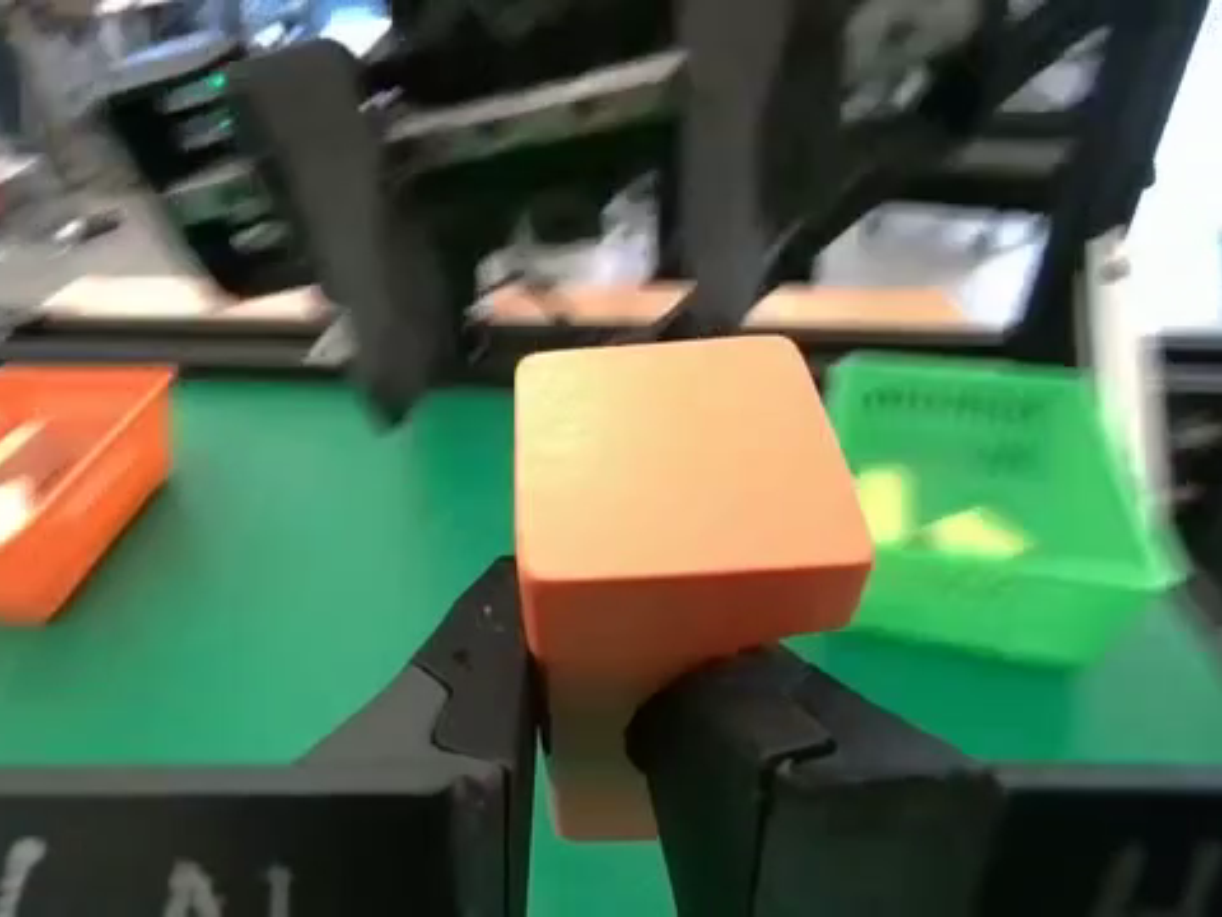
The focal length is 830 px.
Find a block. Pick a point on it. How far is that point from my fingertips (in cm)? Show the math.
Where the fingertips would meet: pixel (577, 609), depth ≈ 11.0 cm
Block: pixel (693, 546), depth ≈ 7.2 cm
Forward = object depth - fingertip depth = 7.2 - 11.0 = -3.8 cm
Right of the fingertips ≈ 0.7 cm
Down from the fingertips ≈ -1.2 cm
Distance = √(forward² + right² + down²) = √((-3.8)² + 0.7² + (-1.2)²) = 4.0 cm
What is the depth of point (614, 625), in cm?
7.6
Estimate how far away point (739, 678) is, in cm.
7.2
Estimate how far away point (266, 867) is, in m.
0.036
